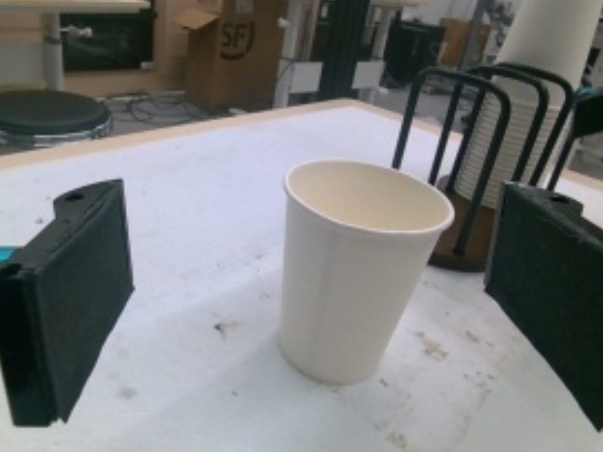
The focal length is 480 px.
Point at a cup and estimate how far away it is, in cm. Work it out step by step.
Pixel: (375, 209)
Endpoints: (361, 380), (371, 166)
Span in pixels = √((371 − 361)² + (380 − 166)²) = 214 px
Actual span ≈ 10.5 cm
Distance from the camera = focal length × actual span ÷ span in pixels = 480 × 10.5 ÷ 214 = 23.6 cm
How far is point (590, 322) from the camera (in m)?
0.08
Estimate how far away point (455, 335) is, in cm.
27.6
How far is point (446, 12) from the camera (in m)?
3.88
